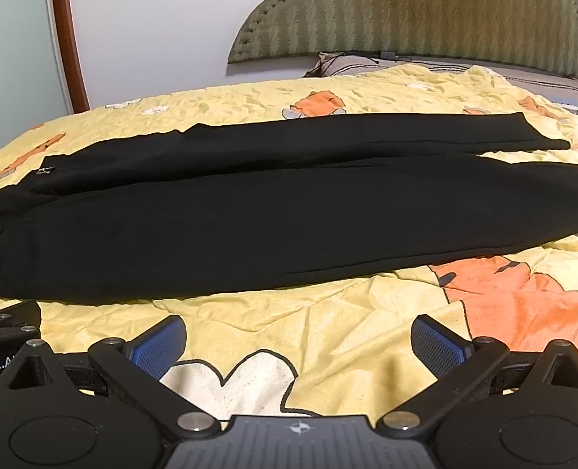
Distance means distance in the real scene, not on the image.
Straight-line distance, the point at (355, 90) to the point at (100, 32)? Round it.
=> 132 cm
Determine the distance from the point at (156, 31) to the point at (194, 116). Round it.
=> Straight line: 105 cm.
dist the point at (488, 232) to the point at (177, 336)? Round it.
=> Straight line: 24 cm.
Give me the range from the camera to the point at (488, 232). Round it.
=> The point at (488, 232) sits about 24 cm away.
what depth is the point at (220, 67) at
Round it.
=> I'd say 137 cm.
From where the camera is, is the point at (194, 116) the more distant one compared to the point at (100, 32)?
=> No
